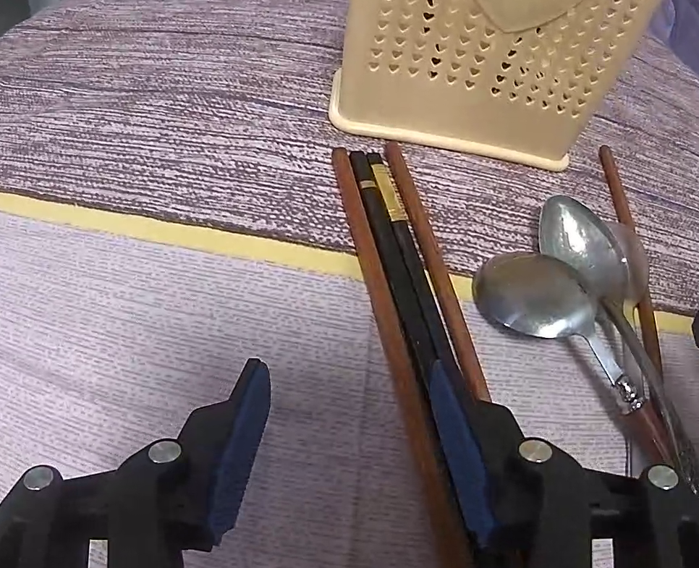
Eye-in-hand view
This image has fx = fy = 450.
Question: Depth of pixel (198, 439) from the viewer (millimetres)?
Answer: Roughly 87 millimetres from the viewpoint.

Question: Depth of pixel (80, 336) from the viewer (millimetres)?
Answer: Roughly 132 millimetres from the viewpoint.

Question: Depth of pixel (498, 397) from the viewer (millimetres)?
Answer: Roughly 143 millimetres from the viewpoint.

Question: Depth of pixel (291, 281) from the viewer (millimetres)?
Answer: Roughly 157 millimetres from the viewpoint.

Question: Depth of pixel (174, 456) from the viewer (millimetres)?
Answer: Roughly 79 millimetres from the viewpoint.

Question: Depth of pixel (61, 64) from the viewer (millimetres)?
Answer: Roughly 218 millimetres from the viewpoint.

